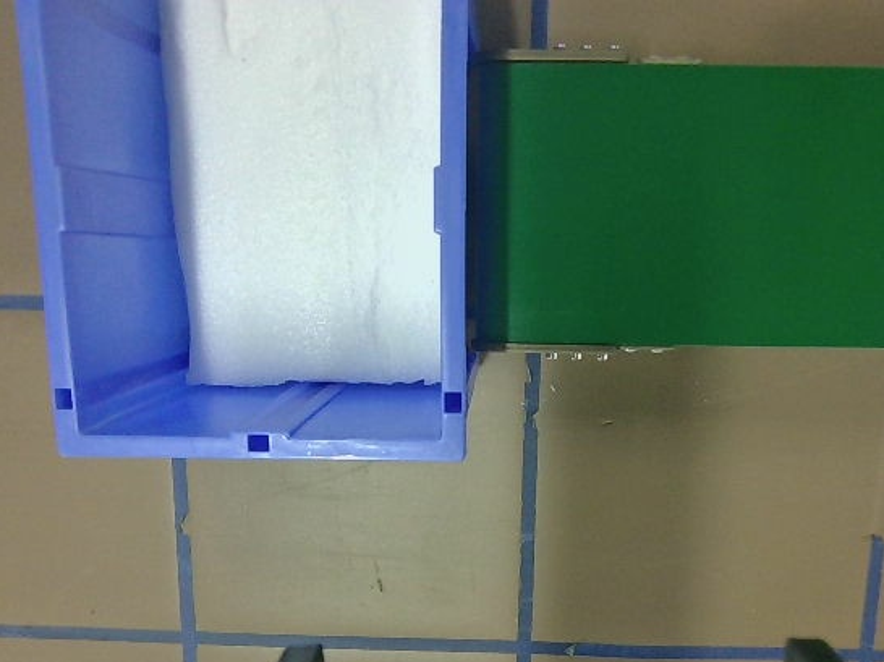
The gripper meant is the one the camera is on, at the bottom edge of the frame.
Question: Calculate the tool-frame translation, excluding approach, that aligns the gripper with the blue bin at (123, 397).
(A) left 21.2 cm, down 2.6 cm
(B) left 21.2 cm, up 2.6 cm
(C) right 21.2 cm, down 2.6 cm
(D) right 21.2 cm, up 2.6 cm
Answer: B

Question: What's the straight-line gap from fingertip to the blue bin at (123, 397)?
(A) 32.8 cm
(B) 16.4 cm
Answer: A

